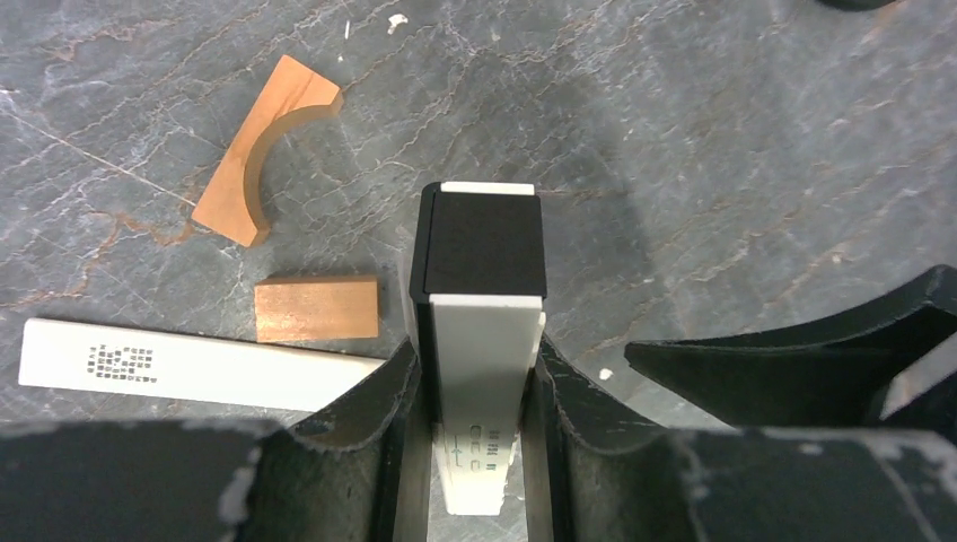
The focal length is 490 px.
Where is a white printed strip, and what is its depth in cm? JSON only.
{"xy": [78, 356], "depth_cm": 20.4}
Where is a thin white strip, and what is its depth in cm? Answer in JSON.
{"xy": [507, 189], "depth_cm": 9.4}
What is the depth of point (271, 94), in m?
0.191
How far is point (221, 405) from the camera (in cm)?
22.3
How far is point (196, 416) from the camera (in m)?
0.221
